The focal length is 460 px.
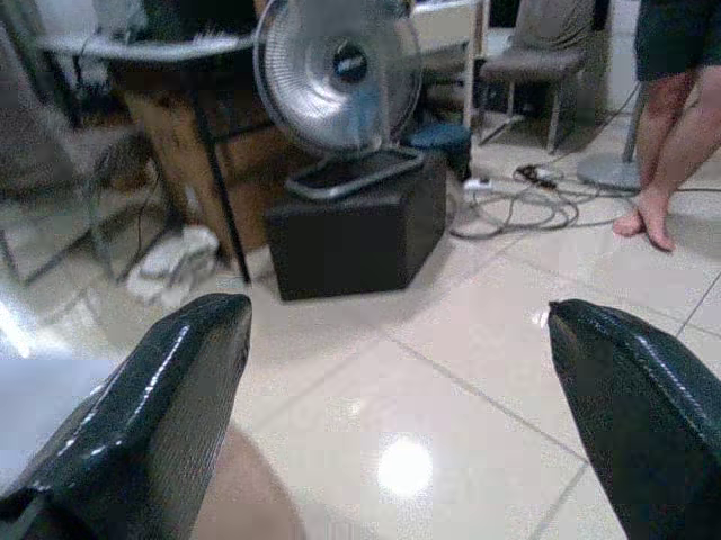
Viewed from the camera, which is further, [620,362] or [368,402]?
[368,402]

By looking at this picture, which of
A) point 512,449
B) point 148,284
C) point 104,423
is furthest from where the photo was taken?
point 148,284

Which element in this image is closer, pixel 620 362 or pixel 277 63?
pixel 620 362

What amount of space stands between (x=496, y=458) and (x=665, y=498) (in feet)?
3.00

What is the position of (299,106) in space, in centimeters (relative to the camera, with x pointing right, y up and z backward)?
(-15.8, 40.1, -110.7)

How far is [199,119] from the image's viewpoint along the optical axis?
1142mm

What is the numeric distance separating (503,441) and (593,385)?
92.0cm

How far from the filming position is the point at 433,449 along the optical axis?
3.002 ft

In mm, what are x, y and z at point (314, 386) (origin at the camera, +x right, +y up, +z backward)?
(-114, -263, -1060)

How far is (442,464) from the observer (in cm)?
89.1

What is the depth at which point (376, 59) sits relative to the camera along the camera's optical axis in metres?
1.15

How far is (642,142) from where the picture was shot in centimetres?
141.3

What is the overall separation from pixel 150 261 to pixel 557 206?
1.38m

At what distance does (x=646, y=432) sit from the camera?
70mm

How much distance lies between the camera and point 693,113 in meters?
1.24

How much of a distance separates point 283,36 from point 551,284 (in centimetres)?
94.5

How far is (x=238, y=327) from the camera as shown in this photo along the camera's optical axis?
97mm

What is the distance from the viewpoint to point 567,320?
0.318 feet

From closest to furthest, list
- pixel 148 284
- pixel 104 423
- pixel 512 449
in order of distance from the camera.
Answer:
1. pixel 104 423
2. pixel 512 449
3. pixel 148 284

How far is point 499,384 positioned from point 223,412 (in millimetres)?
1014

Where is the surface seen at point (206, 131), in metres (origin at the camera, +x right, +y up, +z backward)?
(-0.399, 0.357, -1.158)

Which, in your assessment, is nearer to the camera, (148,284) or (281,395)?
(281,395)

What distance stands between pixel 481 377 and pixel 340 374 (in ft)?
1.06
